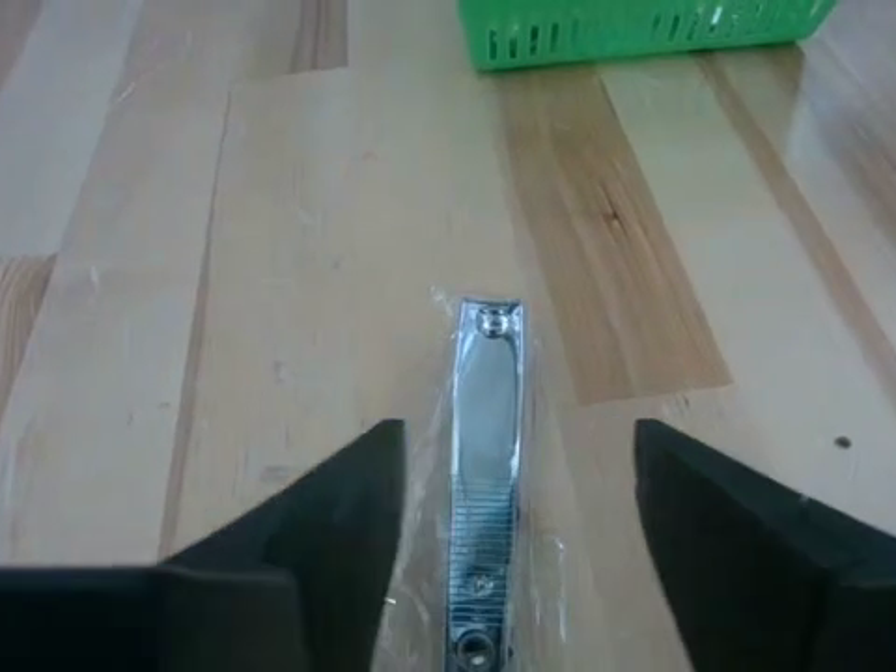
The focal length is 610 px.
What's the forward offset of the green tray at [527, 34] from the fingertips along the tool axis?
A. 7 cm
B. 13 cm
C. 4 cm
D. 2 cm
B.
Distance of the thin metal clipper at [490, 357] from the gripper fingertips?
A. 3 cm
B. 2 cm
A.
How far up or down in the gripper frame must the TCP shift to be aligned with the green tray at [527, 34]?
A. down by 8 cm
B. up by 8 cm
B.
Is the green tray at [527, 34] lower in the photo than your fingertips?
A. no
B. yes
A.
